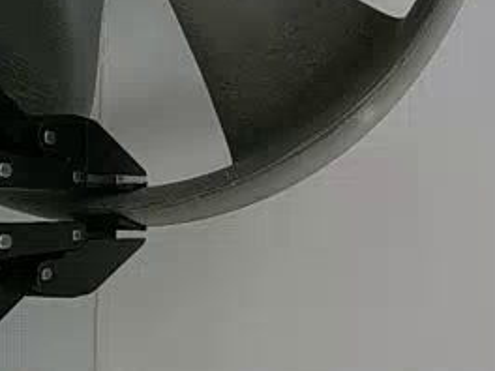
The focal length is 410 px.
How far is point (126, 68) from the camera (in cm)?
39.9
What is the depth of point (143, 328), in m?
0.39
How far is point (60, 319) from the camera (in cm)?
38.5
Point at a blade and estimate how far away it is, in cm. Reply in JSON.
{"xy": [287, 38], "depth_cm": 15.6}
